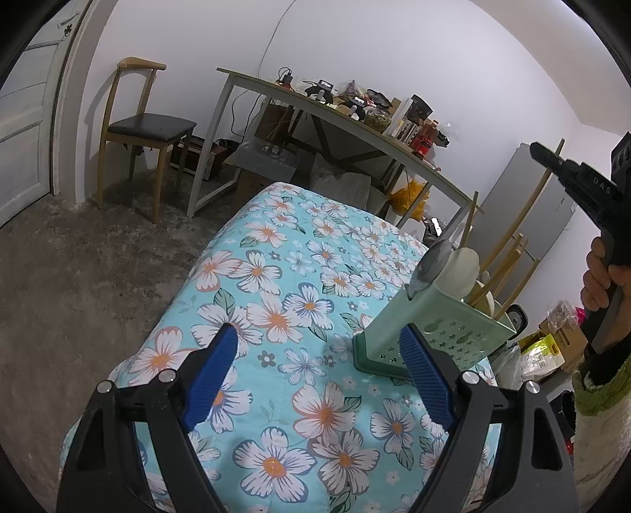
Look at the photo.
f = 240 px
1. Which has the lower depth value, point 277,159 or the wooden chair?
wooden chair
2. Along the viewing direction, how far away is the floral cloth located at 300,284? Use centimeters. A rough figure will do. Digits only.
33
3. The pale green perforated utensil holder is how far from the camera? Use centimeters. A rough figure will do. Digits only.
23
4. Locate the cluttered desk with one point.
335,115
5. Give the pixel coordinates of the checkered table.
Checkered table not found.
